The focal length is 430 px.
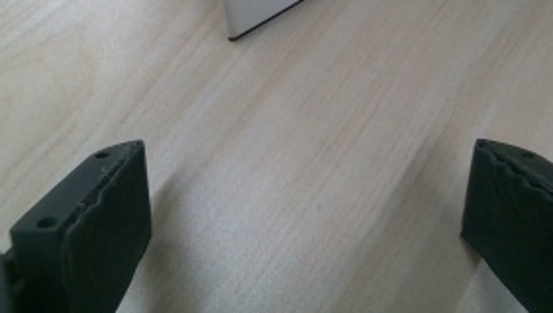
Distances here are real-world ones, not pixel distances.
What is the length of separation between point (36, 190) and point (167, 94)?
44mm

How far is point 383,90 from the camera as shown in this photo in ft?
0.400

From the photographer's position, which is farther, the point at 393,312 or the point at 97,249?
the point at 393,312

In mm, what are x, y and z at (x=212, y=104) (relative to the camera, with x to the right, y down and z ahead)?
(-18, -15, 121)

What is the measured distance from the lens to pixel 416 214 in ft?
0.355

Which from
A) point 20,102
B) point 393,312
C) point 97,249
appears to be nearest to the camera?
point 97,249

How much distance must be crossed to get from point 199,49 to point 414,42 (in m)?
0.065

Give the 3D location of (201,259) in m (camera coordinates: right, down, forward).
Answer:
(-0.019, 0.025, 0.106)

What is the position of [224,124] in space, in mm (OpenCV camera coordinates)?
(-15, -9, 119)

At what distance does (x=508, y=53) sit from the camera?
12.6cm

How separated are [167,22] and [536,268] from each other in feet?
0.381

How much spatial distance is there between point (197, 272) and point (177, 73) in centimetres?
5.8

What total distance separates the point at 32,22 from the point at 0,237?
7.0cm

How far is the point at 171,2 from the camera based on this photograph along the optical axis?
136 mm

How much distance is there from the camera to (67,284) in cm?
6.2

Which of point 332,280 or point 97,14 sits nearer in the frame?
point 332,280

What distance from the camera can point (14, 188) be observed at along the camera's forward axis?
11.3 centimetres

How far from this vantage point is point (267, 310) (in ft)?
0.331

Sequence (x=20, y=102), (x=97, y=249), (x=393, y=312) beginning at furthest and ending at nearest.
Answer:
(x=20, y=102) → (x=393, y=312) → (x=97, y=249)

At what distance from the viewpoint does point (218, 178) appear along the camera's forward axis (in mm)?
113

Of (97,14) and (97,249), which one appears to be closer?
(97,249)

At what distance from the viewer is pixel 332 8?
13.3cm
